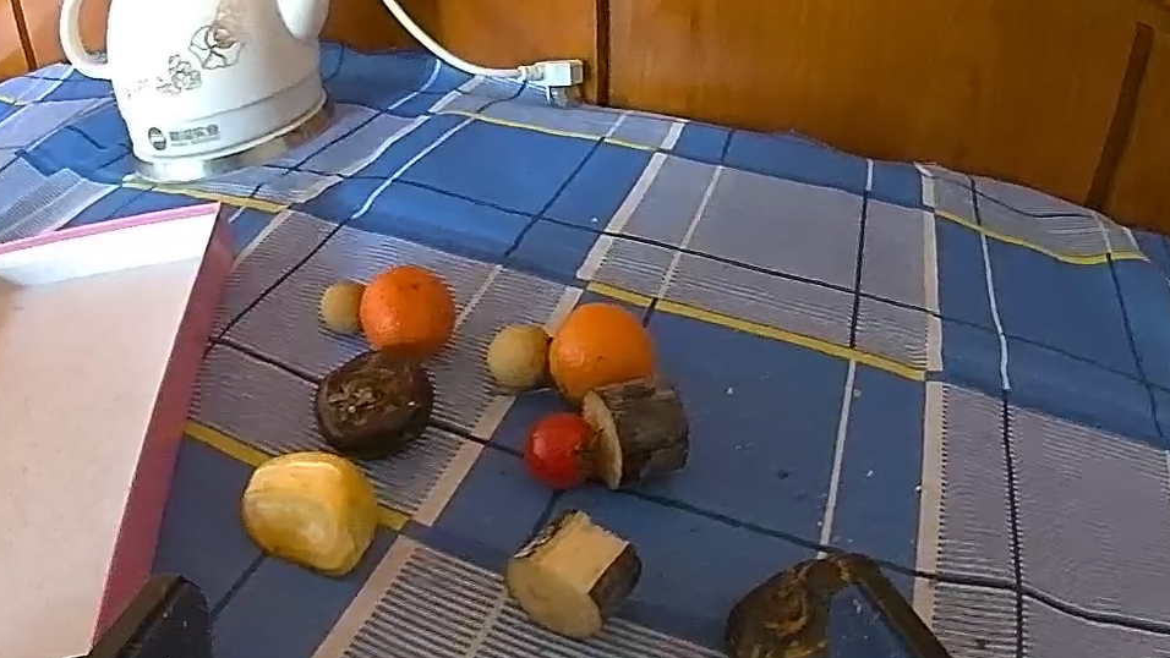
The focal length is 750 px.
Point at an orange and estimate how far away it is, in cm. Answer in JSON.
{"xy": [597, 347], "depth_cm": 27.6}
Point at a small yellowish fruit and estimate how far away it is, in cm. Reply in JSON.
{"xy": [305, 503], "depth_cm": 22.9}
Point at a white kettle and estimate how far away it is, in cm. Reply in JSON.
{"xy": [217, 22], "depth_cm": 41.1}
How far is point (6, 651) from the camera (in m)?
0.200
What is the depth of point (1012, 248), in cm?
37.9
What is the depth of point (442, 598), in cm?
23.0
